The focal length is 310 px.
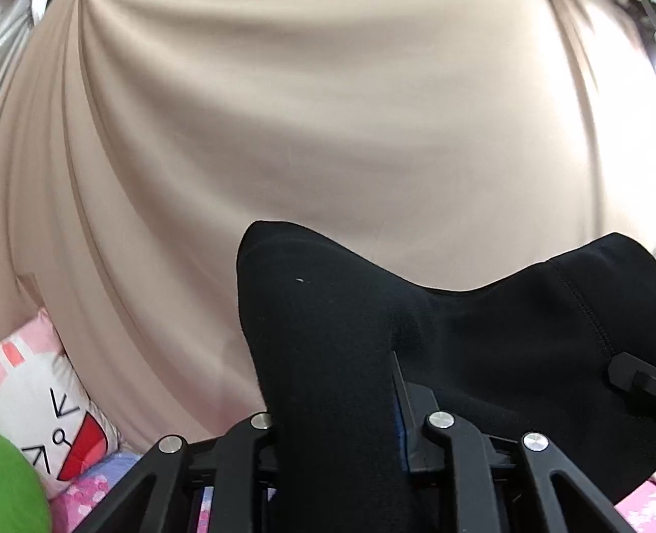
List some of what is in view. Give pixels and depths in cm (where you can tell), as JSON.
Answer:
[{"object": "bunny pillow", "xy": [34, 396]}, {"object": "black pants", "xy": [507, 355]}, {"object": "beige curtain", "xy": [303, 126], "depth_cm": 35.8}]

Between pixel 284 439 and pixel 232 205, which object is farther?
pixel 232 205

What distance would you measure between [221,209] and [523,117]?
447 mm

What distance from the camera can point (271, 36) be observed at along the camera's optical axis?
0.346 m

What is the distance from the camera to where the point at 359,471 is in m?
0.063

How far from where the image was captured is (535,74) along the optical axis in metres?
0.356

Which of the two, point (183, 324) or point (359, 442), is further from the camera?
point (183, 324)

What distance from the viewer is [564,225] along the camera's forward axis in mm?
394

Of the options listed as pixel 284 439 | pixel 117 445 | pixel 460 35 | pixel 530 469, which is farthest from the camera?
pixel 117 445

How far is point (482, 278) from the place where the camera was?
15.82 inches

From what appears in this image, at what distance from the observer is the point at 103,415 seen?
496mm

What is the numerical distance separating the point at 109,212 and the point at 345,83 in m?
0.377

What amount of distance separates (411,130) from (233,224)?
0.252m

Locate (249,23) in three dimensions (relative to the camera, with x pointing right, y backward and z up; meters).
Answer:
(-0.120, -0.341, 0.350)

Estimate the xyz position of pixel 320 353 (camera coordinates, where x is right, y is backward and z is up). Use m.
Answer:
(-0.003, -0.096, -0.027)

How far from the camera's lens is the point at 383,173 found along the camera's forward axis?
0.374 metres

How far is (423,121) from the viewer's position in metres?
0.365

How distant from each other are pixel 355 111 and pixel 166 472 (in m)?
0.397
